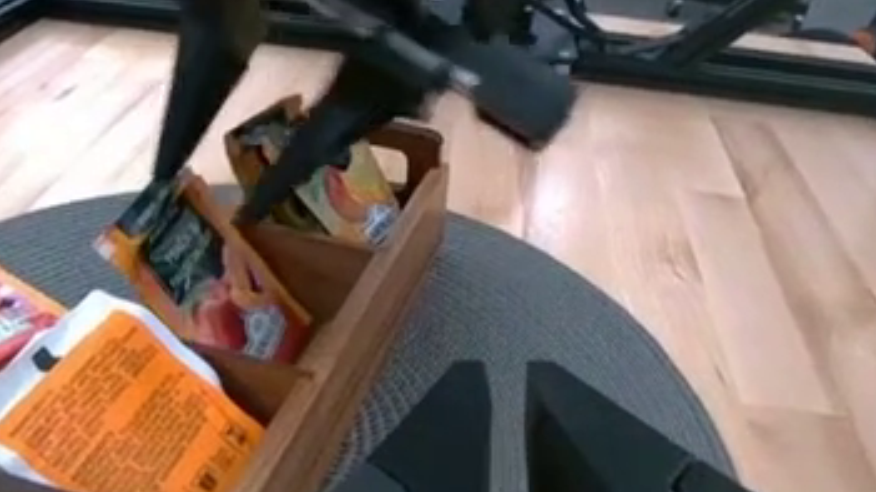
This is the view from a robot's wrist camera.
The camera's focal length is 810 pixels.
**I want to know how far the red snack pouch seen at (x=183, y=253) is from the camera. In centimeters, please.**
28.1cm.

